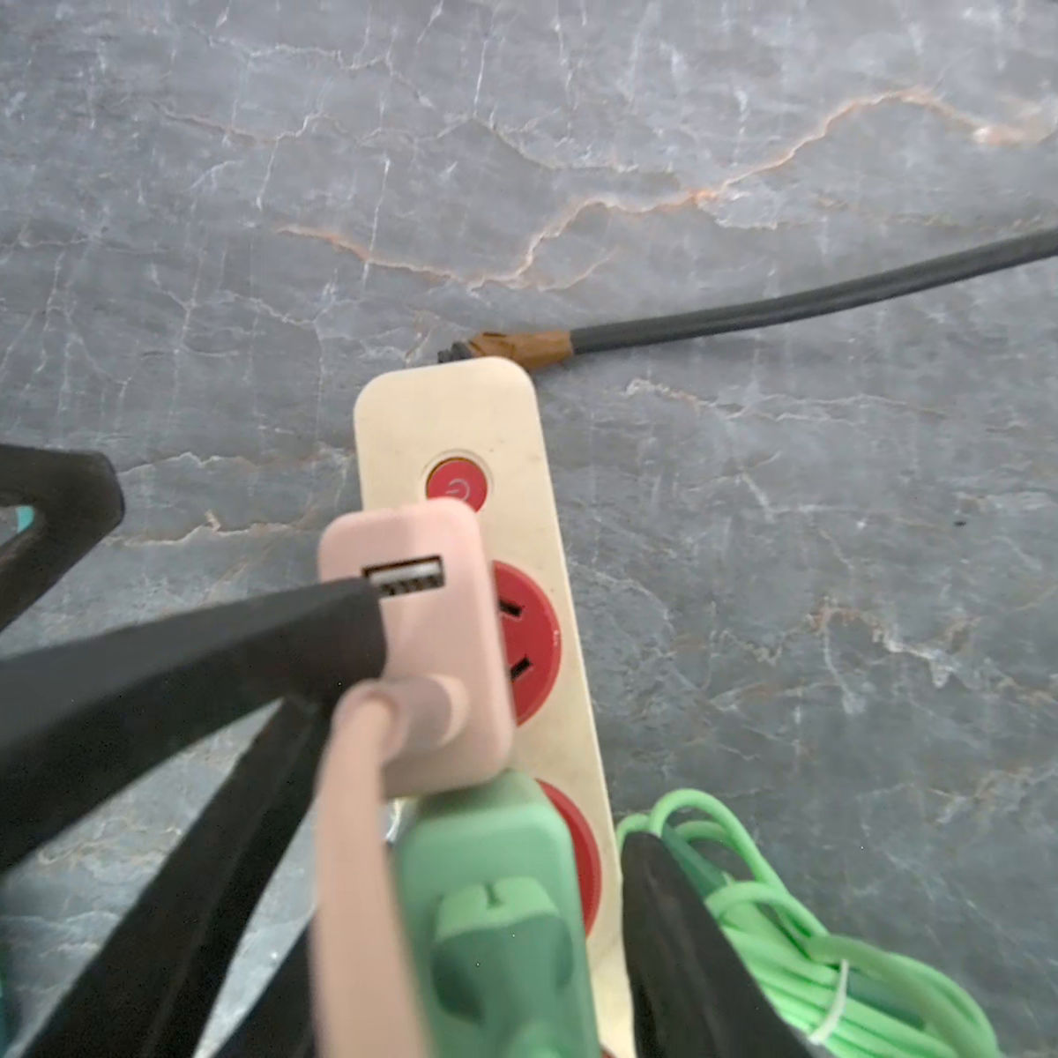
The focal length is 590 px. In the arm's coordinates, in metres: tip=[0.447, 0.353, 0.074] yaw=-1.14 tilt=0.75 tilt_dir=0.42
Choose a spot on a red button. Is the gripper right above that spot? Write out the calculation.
Red button: at (455, 479)
Spot straight below the gripper: (513, 864)
Gap right in the image ≈ -0.014 m
Gap up in the image ≈ 0.072 m
Image right, in the arm's axes = (cos(yaw), sin(yaw)) = (cos(-1.14), sin(-1.14)) = (0.418, -0.909)
Image up, in the arm's axes = (-sin(yaw), cos(yaw)) = (0.909, 0.418)
Move = gap right * image right + gap up * image up = -0.014 * (0.418, -0.909) + 0.072 * (0.909, 0.418) = (0.060, 0.043) m
Target = tip + move = (0.447, 0.353) + (0.060, 0.043) = (0.507, 0.396) m
Distance to move = sqrt(0.060^2 + 0.043^2) = 0.074 m
Lined up (within 0.02 m)? 0.074 >= 0.02, so no
